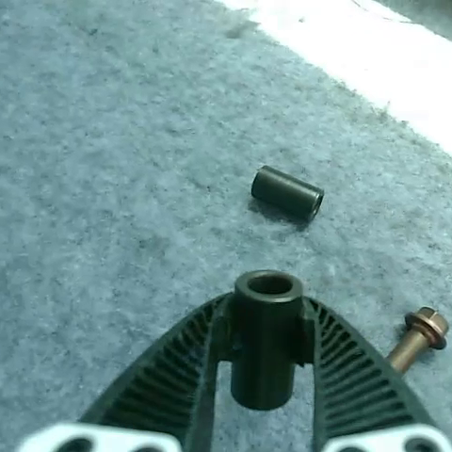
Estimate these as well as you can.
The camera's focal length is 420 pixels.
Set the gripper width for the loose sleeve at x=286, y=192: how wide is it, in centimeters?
1.8 cm
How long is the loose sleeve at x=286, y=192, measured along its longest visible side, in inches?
I'd put the loose sleeve at x=286, y=192 at 1.4 in.
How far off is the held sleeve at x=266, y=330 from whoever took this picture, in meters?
0.117 m or so.
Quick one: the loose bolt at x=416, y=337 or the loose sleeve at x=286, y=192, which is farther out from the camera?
The loose sleeve is further.
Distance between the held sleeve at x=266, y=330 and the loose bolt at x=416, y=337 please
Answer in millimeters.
Estimated: 94 mm.
